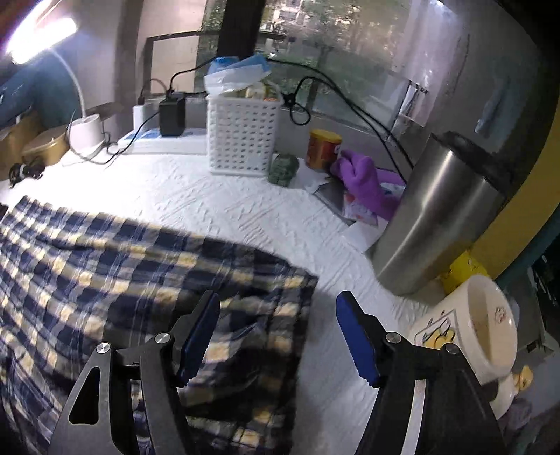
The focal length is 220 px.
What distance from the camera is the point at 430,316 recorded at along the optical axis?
0.482ft

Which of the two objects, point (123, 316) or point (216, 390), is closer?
point (216, 390)

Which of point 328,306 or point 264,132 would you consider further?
point 264,132

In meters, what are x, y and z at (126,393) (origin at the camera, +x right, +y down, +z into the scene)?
(-0.057, 0.059, 0.052)

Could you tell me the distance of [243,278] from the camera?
0.528 feet

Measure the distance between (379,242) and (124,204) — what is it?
0.305 meters

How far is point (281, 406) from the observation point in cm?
10.5

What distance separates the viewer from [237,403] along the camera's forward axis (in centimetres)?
9.8

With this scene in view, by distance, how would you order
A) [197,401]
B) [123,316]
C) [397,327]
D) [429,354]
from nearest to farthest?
[429,354] → [197,401] → [123,316] → [397,327]

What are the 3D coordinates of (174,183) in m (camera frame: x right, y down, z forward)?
(-0.139, -0.077, 0.265)

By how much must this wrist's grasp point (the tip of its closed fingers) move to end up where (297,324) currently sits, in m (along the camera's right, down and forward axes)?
(0.013, 0.022, 0.012)

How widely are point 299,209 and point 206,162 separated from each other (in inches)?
6.67

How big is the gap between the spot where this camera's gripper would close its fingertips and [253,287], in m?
0.034

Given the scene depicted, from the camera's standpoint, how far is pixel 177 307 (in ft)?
0.444

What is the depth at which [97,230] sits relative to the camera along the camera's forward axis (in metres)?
0.172

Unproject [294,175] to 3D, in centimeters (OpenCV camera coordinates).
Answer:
(2.5, -9.0, 29.5)

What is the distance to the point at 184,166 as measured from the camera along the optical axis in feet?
0.973

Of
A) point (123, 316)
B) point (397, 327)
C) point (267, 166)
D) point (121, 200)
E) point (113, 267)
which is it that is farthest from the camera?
point (267, 166)

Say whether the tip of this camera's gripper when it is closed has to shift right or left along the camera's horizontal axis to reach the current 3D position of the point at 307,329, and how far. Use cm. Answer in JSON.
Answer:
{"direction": "right", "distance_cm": 2.4}

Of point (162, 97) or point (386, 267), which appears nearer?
point (386, 267)

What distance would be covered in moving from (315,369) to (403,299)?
0.121 m

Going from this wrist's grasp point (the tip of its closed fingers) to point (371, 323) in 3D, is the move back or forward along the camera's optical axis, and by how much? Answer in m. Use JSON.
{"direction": "back", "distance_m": 0.044}

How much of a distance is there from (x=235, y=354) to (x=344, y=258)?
15.2 cm

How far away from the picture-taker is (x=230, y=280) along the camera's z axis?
6.21 inches

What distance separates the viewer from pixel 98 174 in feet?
0.840

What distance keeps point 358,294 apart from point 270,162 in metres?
0.211

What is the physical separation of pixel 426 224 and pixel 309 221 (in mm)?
135
